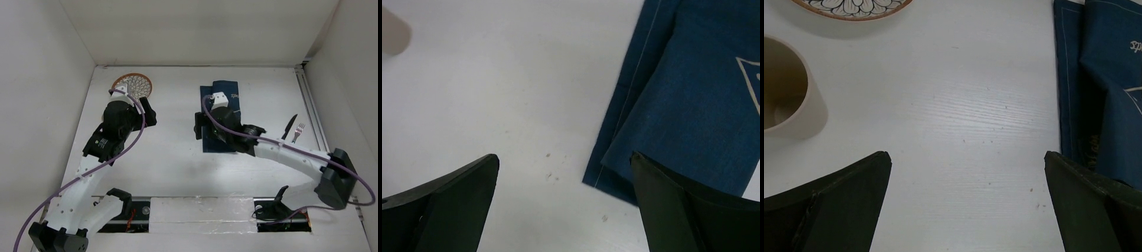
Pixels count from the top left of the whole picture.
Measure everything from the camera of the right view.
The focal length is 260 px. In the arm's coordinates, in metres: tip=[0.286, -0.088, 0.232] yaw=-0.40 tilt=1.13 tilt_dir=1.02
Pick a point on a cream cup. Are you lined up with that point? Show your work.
Cream cup: pixel (787, 91)
Where the gripper would land, going straight down: (924, 173)
Error right in the picture ≈ -0.170 m
Error up in the picture ≈ 0.095 m
Picture right, in the arm's axes = (cos(yaw), sin(yaw)) = (cos(-0.40), sin(-0.40)) = (0.921, -0.389)
Picture up, in the arm's axes = (-sin(yaw), cos(yaw)) = (0.389, 0.921)
Move = error right × picture right + error up × picture up = -0.170 × (0.921, -0.389) + 0.095 × (0.389, 0.921) = (-0.120, 0.154) m
Goal = tip + move = (0.286, -0.088) + (-0.120, 0.154) = (0.166, 0.066) m
Distance to move = √((-0.120)² + 0.154²) = 0.195 m
Lined up (within 0.02 m)? 0.195 ≥ 0.02, so no
